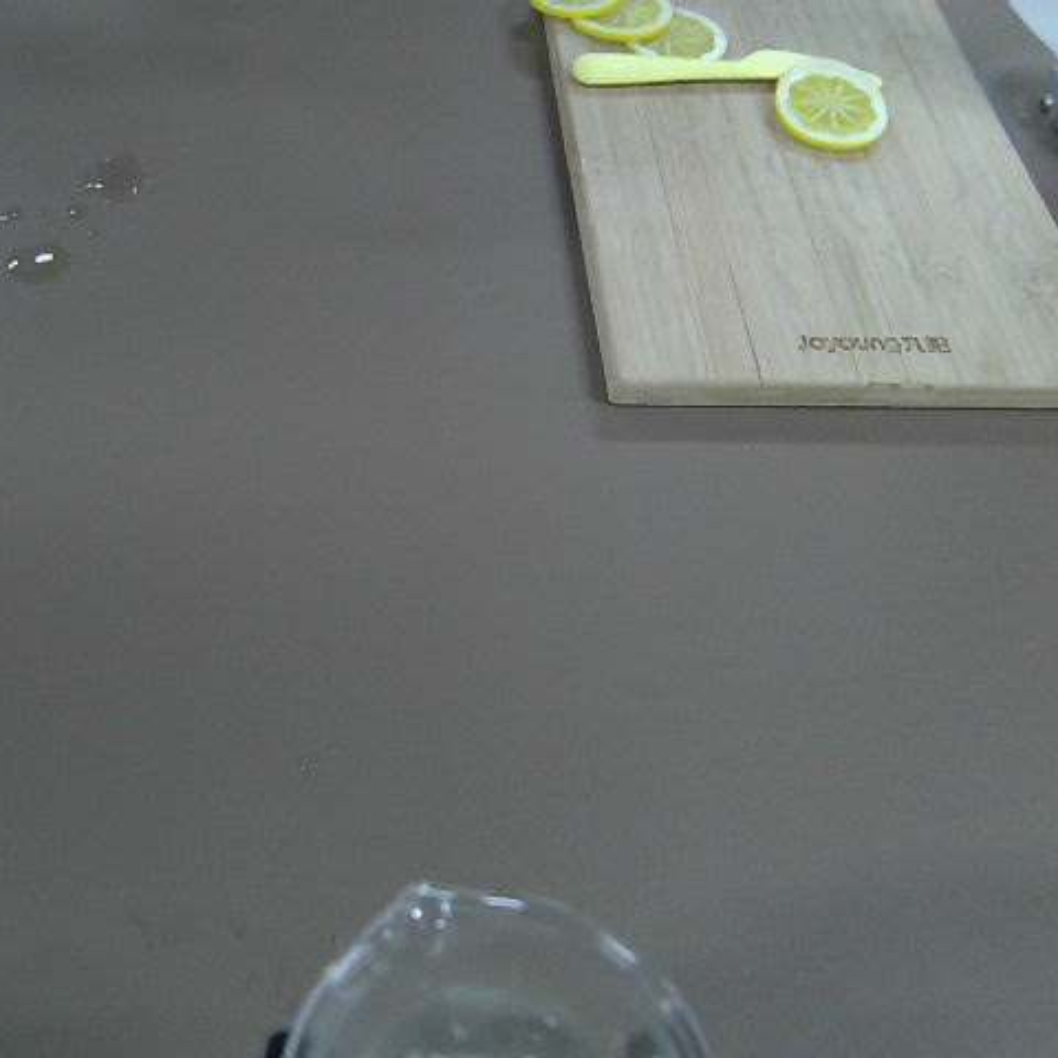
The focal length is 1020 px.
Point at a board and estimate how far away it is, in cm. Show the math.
Pixel: (768, 270)
Endpoints: (576, 203), (1043, 203)
Apparent size = 1043 - 576 = 467 px
Physical size ≈ 23.9 cm
Distance from the camera = focal length · physical size / apparent size = 1020 · 23.9 / 467 = 52.2 cm
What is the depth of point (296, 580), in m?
0.40
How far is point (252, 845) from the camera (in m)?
0.34
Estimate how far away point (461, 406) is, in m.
0.45
